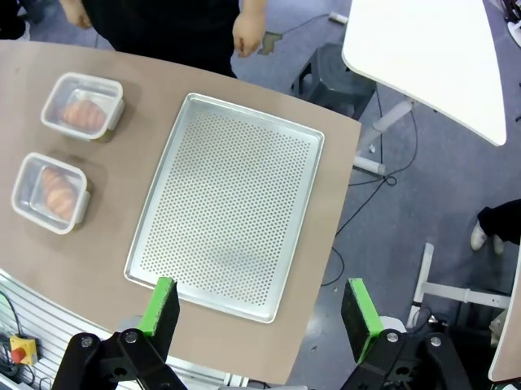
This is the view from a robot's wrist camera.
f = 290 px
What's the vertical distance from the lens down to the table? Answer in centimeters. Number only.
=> 57.5
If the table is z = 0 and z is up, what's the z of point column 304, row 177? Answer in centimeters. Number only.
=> 0.0
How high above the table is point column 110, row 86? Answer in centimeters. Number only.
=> 5.0
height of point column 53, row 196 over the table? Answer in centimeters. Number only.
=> 4.6
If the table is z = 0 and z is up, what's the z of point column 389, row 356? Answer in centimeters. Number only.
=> 49.2
